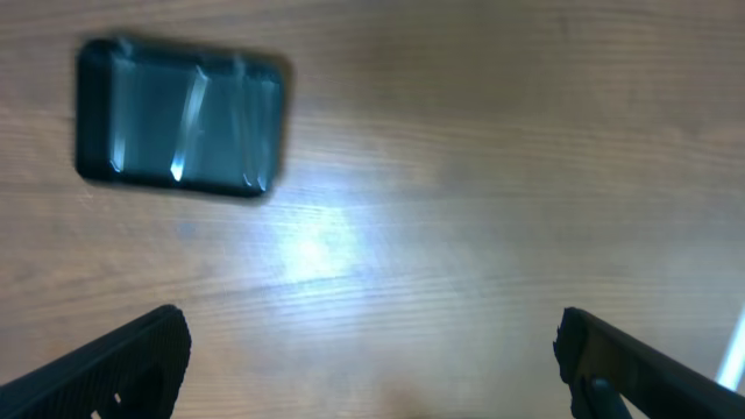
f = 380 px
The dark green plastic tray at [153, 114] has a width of 139mm.
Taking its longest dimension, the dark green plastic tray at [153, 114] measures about 201mm.
